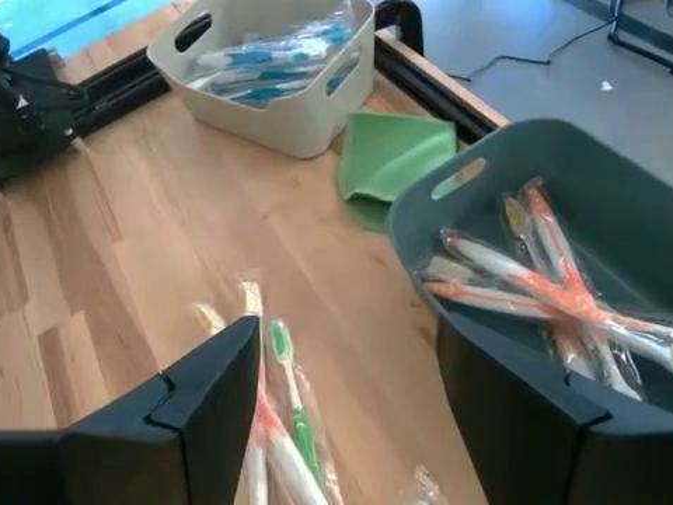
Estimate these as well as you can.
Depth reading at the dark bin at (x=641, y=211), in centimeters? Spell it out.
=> twenty-eight centimetres
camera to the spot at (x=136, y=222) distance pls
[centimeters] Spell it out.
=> forty-two centimetres
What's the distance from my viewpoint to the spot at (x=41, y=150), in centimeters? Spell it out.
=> forty-seven centimetres
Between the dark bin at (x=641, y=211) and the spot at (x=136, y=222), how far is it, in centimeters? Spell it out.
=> forty centimetres
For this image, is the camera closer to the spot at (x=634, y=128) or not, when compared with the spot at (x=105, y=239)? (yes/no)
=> no
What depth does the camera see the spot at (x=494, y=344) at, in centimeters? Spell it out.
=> nine centimetres
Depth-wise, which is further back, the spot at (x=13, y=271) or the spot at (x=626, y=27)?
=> the spot at (x=626, y=27)
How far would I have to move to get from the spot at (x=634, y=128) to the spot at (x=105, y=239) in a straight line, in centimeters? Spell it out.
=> one hundred fifty-four centimetres
